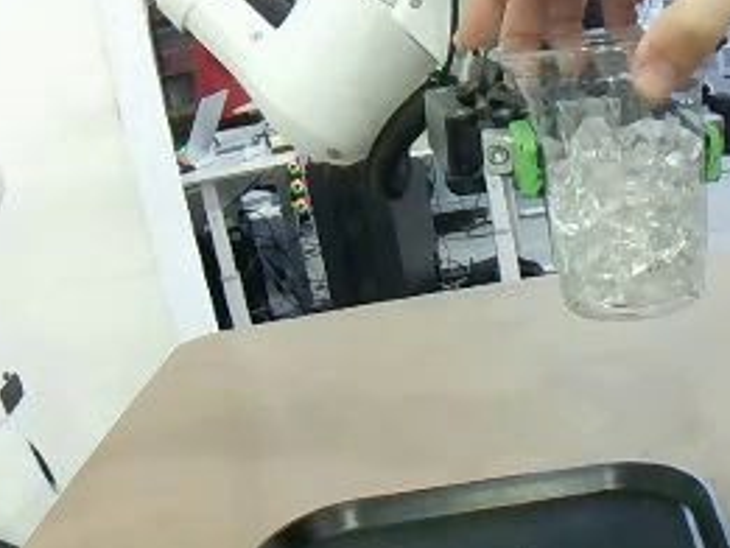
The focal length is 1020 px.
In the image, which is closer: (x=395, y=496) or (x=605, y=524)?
(x=605, y=524)

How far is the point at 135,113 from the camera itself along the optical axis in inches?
78.40

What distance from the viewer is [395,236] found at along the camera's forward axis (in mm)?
3276

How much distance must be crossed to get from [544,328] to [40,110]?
1395 mm

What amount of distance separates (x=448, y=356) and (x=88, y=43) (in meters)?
1.334

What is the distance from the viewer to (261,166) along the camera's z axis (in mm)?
3154

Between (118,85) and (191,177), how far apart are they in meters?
1.183

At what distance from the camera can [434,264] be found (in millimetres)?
3482

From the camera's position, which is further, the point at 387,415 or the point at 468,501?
the point at 387,415

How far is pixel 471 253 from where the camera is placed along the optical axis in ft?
12.235

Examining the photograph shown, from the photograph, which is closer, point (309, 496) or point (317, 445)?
point (309, 496)

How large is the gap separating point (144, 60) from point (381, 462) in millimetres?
1595

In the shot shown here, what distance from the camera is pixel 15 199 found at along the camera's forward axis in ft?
6.471

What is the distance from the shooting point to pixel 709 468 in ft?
1.780

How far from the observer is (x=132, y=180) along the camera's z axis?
1.970 metres

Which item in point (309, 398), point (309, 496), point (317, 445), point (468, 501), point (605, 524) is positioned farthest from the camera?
point (309, 398)

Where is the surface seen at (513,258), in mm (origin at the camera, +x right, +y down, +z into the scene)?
(465, -52, 3200)

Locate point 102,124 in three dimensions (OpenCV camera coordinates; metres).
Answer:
(-0.515, -0.294, 1.939)

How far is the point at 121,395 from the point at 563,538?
170.1cm

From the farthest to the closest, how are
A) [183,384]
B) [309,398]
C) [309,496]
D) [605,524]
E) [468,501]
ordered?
[183,384], [309,398], [309,496], [468,501], [605,524]

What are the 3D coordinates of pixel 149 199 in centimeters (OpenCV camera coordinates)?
(-42.9, -15.0, 199.9)

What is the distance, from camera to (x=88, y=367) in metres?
2.071

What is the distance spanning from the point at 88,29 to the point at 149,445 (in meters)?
1.296
